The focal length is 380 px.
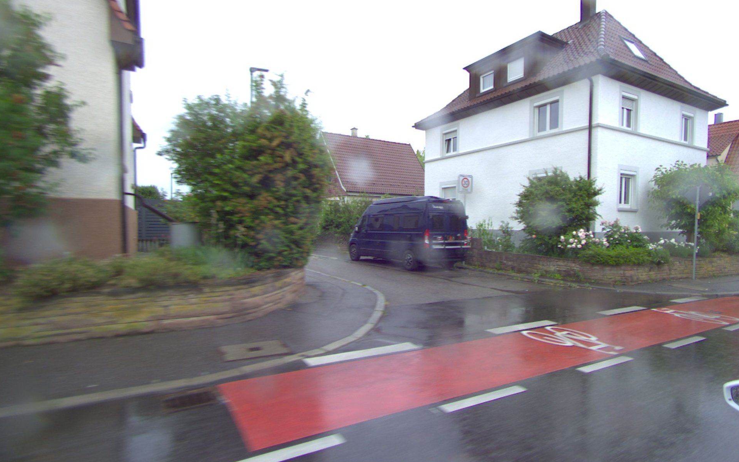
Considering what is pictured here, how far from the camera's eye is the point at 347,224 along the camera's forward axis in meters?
24.2

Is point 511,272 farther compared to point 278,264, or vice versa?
point 511,272

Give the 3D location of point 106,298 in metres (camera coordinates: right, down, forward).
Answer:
(-3.21, 0.79, 4.67)

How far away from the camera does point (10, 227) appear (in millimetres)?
4919

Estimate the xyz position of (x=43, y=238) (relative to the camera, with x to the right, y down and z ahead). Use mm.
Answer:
(-5256, 119, 6194)

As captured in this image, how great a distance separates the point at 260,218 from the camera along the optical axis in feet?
21.8

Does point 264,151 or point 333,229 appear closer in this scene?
point 264,151

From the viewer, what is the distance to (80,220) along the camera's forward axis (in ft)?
21.3

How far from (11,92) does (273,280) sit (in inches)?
151

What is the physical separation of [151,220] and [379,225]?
38.5 ft

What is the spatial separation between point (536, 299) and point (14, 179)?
1269 centimetres

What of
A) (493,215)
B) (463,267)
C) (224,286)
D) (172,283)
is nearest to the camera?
(172,283)

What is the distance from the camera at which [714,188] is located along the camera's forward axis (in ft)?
44.3

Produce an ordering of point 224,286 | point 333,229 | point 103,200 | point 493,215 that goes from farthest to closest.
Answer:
point 333,229 > point 493,215 > point 103,200 > point 224,286

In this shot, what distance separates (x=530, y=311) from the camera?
13.0m

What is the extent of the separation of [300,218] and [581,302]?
9.18m

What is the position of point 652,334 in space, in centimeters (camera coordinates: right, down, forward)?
(1098, 384, 1466)

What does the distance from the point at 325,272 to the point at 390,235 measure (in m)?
4.39

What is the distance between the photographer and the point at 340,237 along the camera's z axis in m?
24.1

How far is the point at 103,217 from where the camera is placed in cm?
660

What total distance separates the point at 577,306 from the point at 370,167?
22907 millimetres

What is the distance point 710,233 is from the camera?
16148mm

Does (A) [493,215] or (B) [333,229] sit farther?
(B) [333,229]
